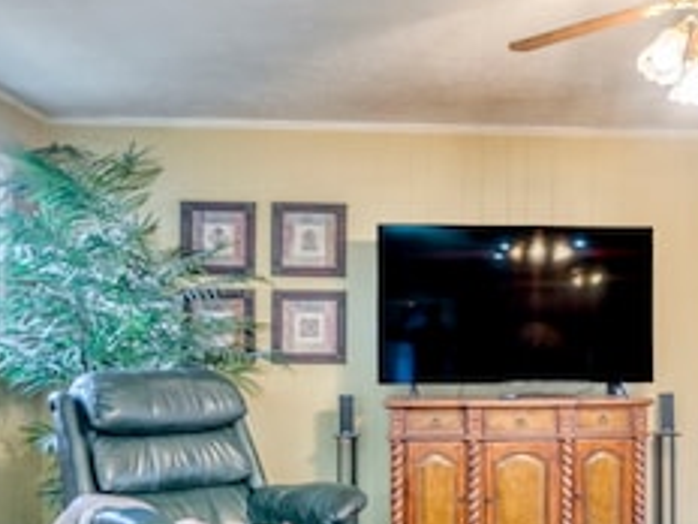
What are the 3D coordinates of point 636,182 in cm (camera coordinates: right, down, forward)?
(166, -45, 445)

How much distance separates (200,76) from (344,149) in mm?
951

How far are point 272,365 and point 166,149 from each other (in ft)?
4.31

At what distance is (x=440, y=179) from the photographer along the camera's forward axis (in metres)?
4.58

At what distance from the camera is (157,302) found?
4.08 m

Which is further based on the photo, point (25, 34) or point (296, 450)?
point (296, 450)

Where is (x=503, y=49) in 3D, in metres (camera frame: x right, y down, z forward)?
(0.66, -0.85, 3.35)

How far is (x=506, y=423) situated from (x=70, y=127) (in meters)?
2.88

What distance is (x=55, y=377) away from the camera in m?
3.96

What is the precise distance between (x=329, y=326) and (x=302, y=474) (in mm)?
837

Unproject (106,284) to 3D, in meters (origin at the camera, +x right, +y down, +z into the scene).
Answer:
(-1.05, 0.13, 3.96)

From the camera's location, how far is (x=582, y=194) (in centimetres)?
448

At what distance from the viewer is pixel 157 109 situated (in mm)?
4590

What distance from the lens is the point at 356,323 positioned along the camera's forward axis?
15.0ft

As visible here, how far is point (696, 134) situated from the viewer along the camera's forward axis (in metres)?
4.42

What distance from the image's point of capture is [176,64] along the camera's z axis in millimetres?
3855

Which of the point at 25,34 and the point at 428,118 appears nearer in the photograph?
the point at 25,34

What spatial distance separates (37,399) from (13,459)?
0.32 m

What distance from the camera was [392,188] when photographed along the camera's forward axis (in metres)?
4.61

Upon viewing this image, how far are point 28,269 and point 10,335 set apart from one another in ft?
1.00
